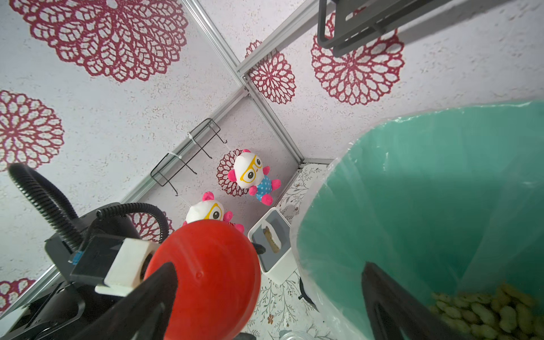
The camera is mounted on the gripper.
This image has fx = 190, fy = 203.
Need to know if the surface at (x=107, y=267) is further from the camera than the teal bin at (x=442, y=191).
no
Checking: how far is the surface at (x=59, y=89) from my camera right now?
approx. 18.4 inches
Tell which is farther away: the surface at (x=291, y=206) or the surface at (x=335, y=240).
the surface at (x=291, y=206)
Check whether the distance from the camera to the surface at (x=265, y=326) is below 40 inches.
yes
